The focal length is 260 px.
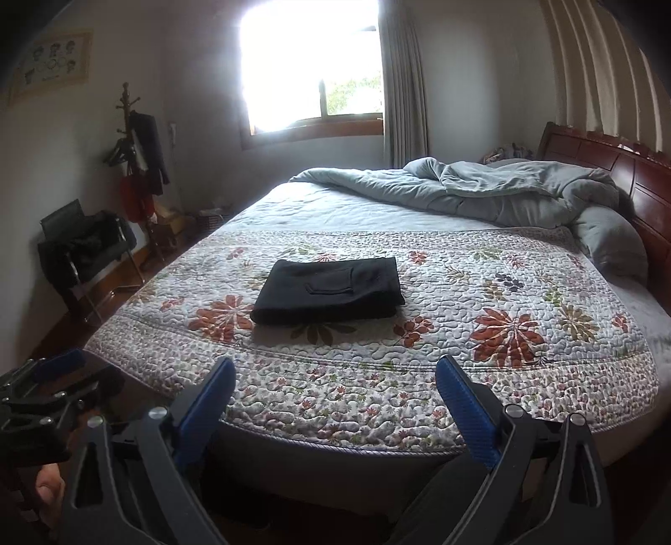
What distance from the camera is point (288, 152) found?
2.208 metres

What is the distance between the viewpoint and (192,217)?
2.438 m

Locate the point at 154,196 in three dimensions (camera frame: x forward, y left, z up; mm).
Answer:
(1859, 1689, 827)

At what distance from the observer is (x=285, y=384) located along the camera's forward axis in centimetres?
40.3

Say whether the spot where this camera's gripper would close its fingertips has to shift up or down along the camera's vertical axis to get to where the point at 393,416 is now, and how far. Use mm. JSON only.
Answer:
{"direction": "down", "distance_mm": 158}

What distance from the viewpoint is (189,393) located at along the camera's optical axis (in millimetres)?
84

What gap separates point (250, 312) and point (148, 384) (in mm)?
288

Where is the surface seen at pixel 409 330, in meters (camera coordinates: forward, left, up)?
(0.485, -0.147, -0.090)

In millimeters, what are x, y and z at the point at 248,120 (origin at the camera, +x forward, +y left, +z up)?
(2066, 853, 1631)

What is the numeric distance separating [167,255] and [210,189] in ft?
2.950

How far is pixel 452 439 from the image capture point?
29.3 cm

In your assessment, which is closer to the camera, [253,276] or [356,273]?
[356,273]

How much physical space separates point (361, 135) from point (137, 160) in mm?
1977

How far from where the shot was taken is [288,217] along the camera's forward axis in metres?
1.216

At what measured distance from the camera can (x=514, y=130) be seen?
163.3 cm

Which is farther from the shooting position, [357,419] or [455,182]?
[455,182]

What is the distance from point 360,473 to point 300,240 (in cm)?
79.2

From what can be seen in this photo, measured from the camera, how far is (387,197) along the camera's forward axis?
1.299 m

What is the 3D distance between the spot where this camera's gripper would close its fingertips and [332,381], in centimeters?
30.4

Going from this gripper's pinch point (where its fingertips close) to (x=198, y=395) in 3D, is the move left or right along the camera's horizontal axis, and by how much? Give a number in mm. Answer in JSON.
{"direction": "left", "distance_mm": 54}

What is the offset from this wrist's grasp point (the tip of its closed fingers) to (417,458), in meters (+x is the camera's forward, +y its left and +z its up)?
(0.158, -0.114, -0.207)

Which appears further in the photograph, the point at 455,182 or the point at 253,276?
the point at 455,182

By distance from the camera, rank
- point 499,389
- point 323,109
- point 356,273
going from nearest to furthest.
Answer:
point 499,389, point 356,273, point 323,109

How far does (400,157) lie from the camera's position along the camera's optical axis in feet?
6.344

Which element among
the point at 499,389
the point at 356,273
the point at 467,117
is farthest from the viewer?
the point at 467,117

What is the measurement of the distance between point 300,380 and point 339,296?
19.3cm

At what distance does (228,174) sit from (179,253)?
0.976 meters
